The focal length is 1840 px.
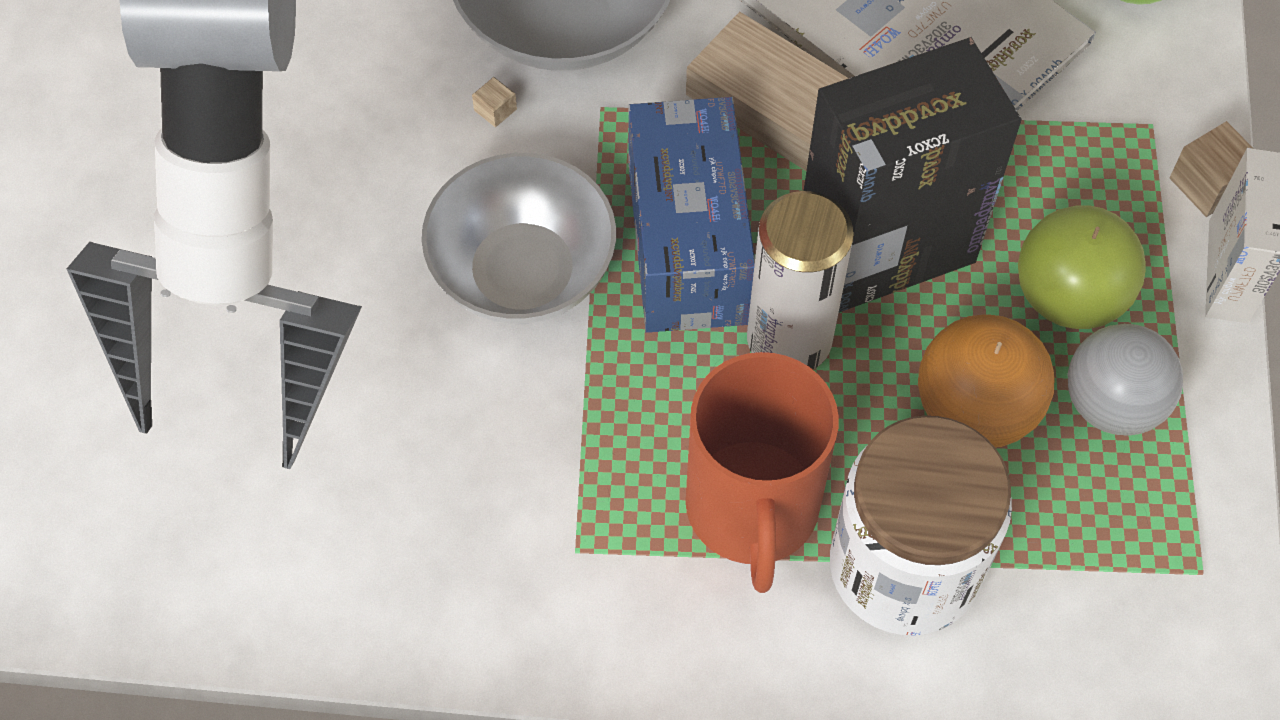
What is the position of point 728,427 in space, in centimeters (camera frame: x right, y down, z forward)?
(5.2, 4.0, 108.2)

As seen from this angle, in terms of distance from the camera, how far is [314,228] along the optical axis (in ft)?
3.888

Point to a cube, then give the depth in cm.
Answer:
[1209, 166], 116.5 cm

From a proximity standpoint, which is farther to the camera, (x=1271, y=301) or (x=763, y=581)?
(x=1271, y=301)

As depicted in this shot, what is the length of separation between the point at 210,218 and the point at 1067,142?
60.4 cm

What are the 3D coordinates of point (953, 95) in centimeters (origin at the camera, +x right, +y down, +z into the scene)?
(17.7, -14.9, 103.7)

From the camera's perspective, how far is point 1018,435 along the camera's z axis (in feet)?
3.519

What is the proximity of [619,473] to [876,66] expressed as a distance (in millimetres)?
337

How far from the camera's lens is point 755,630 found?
1059 mm

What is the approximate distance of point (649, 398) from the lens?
1126 mm

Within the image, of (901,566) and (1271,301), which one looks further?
(1271,301)

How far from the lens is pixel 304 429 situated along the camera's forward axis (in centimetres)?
95.3

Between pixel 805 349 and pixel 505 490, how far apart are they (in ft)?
0.652

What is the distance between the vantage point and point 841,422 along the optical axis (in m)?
1.118

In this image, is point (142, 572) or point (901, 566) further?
point (142, 572)

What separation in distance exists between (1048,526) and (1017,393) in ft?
0.294

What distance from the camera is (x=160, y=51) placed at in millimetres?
808

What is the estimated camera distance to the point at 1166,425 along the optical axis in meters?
1.118
